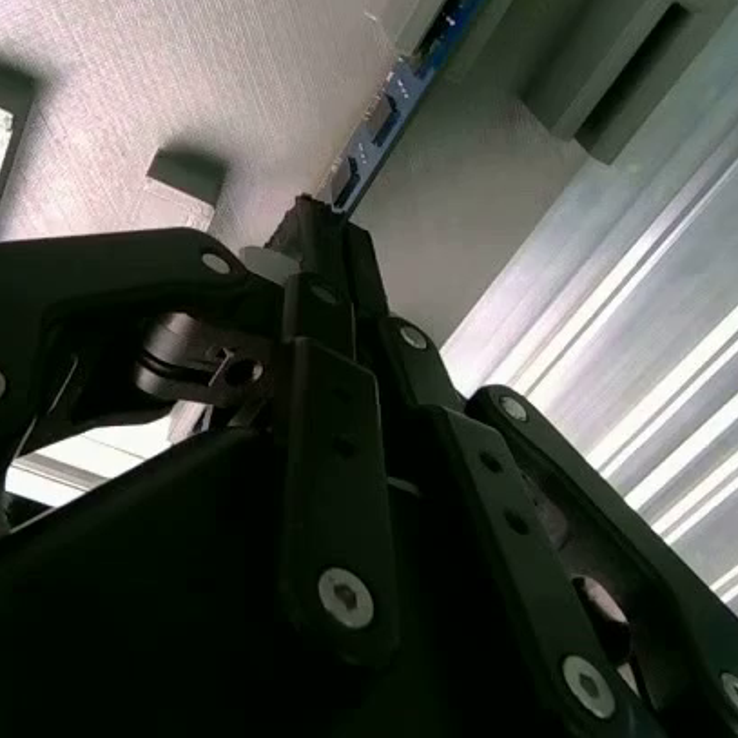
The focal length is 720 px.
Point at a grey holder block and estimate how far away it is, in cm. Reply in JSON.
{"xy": [655, 13], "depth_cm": 12.7}
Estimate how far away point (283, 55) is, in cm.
15.5
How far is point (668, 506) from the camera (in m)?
0.23
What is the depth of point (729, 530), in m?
0.24
